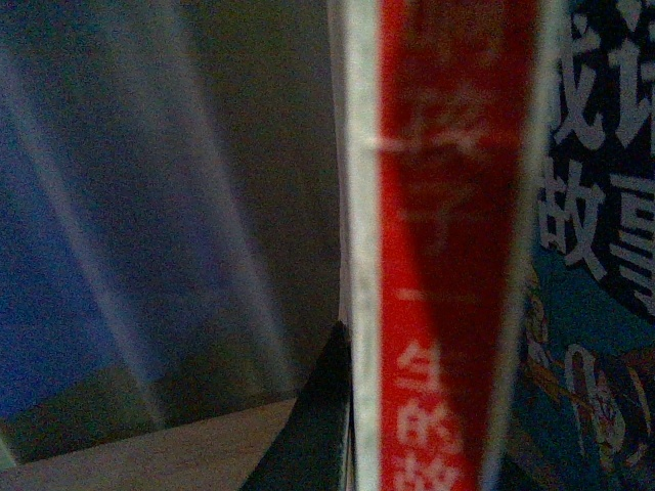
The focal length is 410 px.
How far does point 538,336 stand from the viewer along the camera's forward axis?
0.18m

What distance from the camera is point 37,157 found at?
0.34 m

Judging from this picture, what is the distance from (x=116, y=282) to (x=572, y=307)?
1.197 feet

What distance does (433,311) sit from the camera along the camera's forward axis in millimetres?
62

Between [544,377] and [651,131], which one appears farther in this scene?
[544,377]

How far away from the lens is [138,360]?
1.327ft

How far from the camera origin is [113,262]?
1.212 feet

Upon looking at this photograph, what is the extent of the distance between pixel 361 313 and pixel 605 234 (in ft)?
0.32

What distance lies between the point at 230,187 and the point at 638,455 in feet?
1.04

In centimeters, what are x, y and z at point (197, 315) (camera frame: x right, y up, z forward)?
(-12.6, -6.2, 39.5)

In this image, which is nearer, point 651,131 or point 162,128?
point 651,131

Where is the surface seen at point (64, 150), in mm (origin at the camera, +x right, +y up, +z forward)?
(-217, 83, 336)

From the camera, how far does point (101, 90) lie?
32.6cm

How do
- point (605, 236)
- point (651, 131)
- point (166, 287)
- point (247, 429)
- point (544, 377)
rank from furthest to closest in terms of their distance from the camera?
1. point (166, 287)
2. point (247, 429)
3. point (544, 377)
4. point (605, 236)
5. point (651, 131)

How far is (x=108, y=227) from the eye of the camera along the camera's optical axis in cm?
35.9

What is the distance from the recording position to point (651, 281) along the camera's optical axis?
109 millimetres

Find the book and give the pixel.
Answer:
(450, 257)

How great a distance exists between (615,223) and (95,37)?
367 mm
